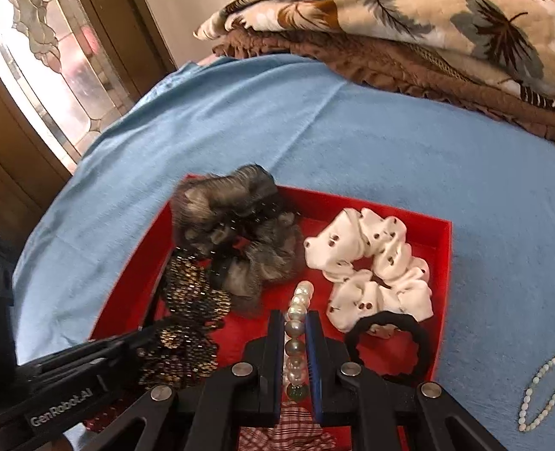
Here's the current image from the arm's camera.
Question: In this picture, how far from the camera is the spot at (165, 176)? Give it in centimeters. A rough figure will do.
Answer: The range from the camera to the spot at (165, 176) is 31 cm.

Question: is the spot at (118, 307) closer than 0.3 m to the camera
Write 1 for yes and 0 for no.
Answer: 1

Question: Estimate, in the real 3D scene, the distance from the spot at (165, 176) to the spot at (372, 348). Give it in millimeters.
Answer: The vector from the spot at (165, 176) to the spot at (372, 348) has a length of 299 mm.

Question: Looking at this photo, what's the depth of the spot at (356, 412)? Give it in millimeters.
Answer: The distance between the lens and the spot at (356, 412) is 57 mm.

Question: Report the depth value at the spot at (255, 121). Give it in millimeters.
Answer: From the viewpoint of this photo, the spot at (255, 121) is 349 mm away.

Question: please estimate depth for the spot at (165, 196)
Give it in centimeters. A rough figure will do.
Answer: Seen from the camera, the spot at (165, 196) lies at a depth of 29 cm.

